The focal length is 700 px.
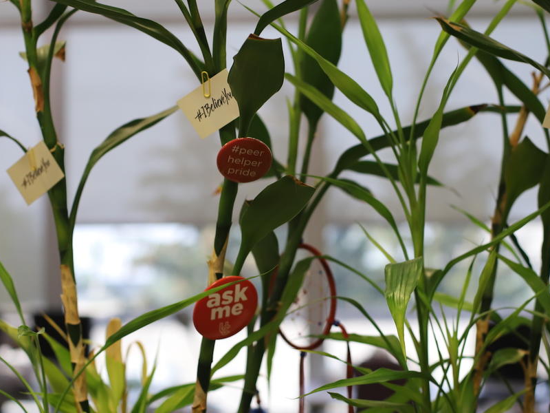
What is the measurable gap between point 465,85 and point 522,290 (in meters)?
1.39

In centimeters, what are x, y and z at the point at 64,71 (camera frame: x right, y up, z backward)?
(-135, 87, -454)

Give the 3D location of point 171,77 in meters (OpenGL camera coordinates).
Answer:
(-0.67, 0.84, -4.59)

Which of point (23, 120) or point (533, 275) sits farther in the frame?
point (23, 120)

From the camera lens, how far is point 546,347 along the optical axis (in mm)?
790

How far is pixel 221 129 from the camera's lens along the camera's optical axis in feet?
2.25

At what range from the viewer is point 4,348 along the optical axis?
3.95 meters

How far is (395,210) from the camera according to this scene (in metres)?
4.44

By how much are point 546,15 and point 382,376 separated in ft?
13.3

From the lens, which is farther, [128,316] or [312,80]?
[128,316]

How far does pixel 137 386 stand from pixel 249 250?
324 centimetres

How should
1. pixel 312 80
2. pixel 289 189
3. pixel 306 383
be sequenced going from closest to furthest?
pixel 289 189
pixel 312 80
pixel 306 383

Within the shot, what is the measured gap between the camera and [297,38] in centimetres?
68

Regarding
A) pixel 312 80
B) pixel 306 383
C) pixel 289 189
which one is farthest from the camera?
pixel 306 383

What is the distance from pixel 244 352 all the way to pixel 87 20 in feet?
7.86

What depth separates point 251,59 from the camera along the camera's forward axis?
62cm

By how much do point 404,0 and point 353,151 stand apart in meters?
3.97

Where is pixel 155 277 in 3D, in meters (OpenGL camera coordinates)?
(-0.78, -0.46, -4.60)

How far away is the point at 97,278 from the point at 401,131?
13.5 ft

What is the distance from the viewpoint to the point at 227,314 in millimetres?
688

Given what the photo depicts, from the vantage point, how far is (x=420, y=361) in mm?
728

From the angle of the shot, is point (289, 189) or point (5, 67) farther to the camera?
point (5, 67)

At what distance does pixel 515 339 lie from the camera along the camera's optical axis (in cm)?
302
